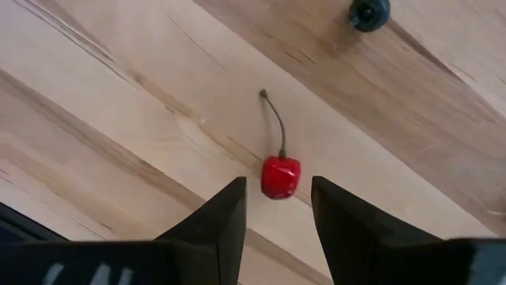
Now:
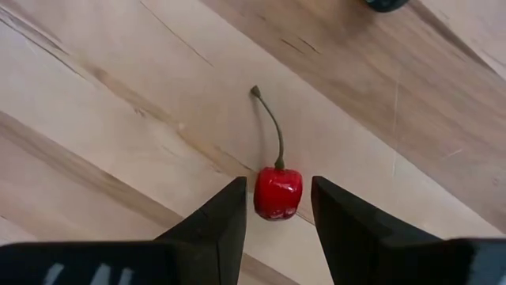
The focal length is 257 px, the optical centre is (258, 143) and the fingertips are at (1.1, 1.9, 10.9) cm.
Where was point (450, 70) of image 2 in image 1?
[423, 77]
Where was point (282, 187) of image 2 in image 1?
[283, 171]
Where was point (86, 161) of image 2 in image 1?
[126, 150]
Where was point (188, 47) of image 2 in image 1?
[209, 57]
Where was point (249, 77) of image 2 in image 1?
[258, 82]
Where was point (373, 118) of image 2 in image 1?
[360, 116]
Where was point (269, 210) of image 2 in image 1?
[273, 190]
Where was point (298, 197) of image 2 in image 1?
[297, 180]
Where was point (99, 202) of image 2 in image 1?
[134, 184]
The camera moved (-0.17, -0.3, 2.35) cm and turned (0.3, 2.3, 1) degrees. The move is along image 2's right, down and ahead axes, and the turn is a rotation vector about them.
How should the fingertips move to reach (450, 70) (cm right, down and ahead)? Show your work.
Match in image 1: (423, 77)
Lens distortion: small
Corrected for the turn = (423, 77) rotated by (-0.3, -2.3, -1) degrees = (407, 77)
Parallax in x = 407 - 450 = -43 px
Pixels from centre = 407 - 258 = 149 px
Depth = (focal length * move right - pixels from centre * move ahead) / parallax = (257 * (-0.17) - 149 * 2.35) / (-43) = (-43.69 - 350.15) / (-43) = -393.84 / (-43) = 9.2 cm
Right of the camera = (x - centre x) * depth / focal length = (450 - 258) * 9.2 / 257 = 6.9 cm
Down from the camera = (y - centre y) * depth / focal length = (70 - 143) * 9.2 / 257 = -2.6 cm
From the fingertips = (right, down, depth) - fingertips = (6.9, -2.6, 9.2) - (1.1, 1.9, 10.9) = (5.8, -4.5, -1.7) cm
Would the fingertips close on that exact spot? no
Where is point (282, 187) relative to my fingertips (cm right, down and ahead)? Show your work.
Match in image 1: (283, 171)
Lens distortion: small
Corrected for the turn = (283, 171) rotated by (-0.3, -2.3, -1) degrees = (273, 172)
Parallax in y = 172 - 187 = -15 px
Pixels from centre = 172 - 143 = 29 px
Depth = (focal length * move down - pixels from centre * move ahead) / parallax = (257 * (-0.3) - 29 * 2.35) / (-15) = (-77.1 - 68.15) / (-15) = -145.25 / (-15) = 9.7 cm
Right of the camera = (x - centre x) * depth / focal length = (282 - 258) * 9.7 / 257 = 0.9 cm
Down from the camera = (y - centre y) * depth / focal length = (187 - 143) * 9.7 / 257 = 1.7 cm
From the fingertips = (right, down, depth) - fingertips = (0.9, 1.7, 9.7) - (1.1, 1.9, 10.9) = (-0.2, -0.2, -1.2) cm
Would the fingertips close on that exact spot? yes
